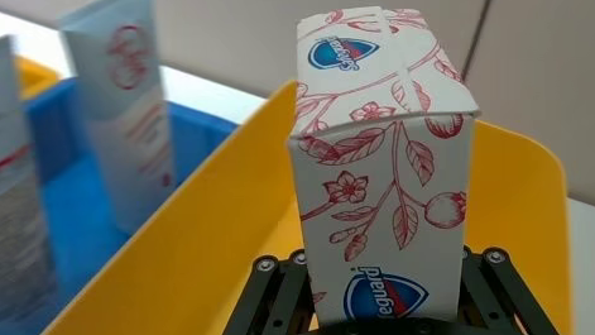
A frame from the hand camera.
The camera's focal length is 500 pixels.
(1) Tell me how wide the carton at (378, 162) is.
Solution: About 3.6 centimetres across.
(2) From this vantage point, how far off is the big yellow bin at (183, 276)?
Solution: Somewhere near 26.1 centimetres.
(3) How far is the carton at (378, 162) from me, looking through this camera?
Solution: Roughly 9.9 centimetres.
